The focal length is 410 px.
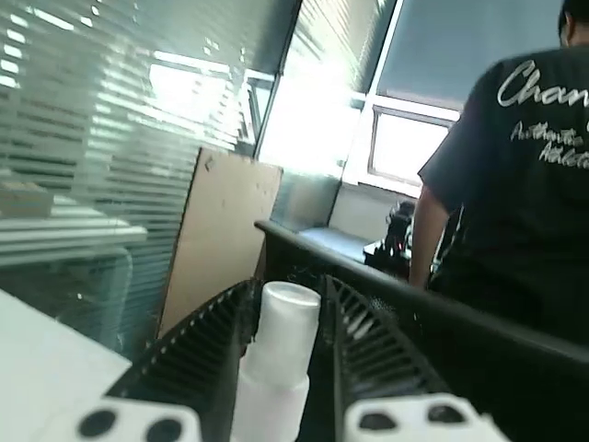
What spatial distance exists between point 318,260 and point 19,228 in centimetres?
71.1

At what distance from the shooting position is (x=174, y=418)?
0.234 feet

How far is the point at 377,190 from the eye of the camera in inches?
96.91

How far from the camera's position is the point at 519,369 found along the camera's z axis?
0.423 metres

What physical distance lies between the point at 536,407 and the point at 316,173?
163.9 centimetres

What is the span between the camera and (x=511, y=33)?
7.092 ft

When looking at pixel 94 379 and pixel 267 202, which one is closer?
pixel 94 379

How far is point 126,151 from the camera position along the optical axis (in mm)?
1037

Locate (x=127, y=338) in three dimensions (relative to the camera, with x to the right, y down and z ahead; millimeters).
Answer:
(-520, 350, 1245)

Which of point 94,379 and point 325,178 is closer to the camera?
point 94,379

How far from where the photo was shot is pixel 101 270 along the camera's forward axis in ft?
3.552

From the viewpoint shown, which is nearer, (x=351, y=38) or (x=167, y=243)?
(x=167, y=243)

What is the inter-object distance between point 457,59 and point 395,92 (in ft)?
1.194

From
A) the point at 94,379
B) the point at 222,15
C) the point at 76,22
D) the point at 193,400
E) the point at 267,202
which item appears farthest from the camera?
the point at 267,202

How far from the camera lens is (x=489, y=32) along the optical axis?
2.198m

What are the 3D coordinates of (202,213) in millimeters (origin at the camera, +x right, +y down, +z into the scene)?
(-296, -24, 1234)

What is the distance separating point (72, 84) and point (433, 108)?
192.6 centimetres

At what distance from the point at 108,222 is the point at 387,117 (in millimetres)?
1721

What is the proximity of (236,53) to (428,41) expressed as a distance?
145.3 cm

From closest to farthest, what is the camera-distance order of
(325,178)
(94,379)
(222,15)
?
1. (94,379)
2. (222,15)
3. (325,178)

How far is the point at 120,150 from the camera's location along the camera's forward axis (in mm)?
1021

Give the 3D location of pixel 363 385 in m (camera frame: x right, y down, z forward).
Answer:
(0.013, 0.035, 0.088)

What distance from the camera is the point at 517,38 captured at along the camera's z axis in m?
2.152
